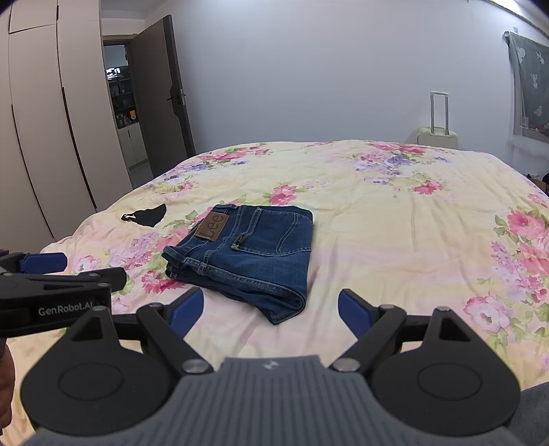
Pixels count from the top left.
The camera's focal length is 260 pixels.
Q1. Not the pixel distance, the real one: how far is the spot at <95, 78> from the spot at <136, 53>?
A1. About 1147 mm

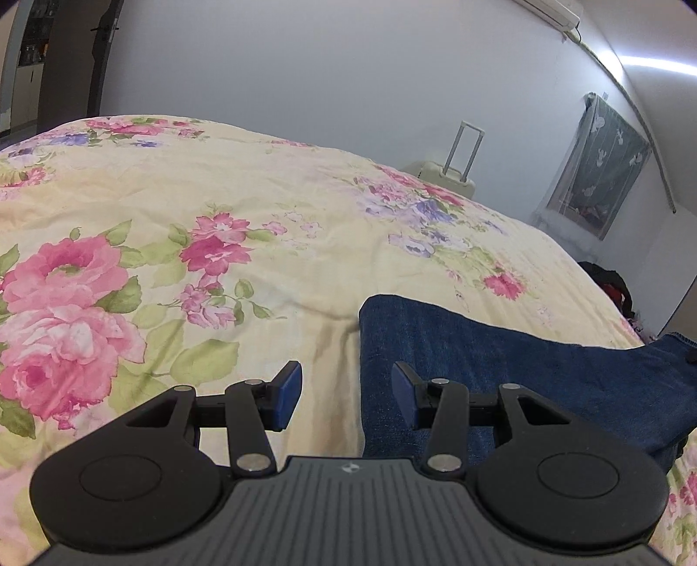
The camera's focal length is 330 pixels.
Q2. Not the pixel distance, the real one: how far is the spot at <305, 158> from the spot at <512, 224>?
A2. About 654 mm

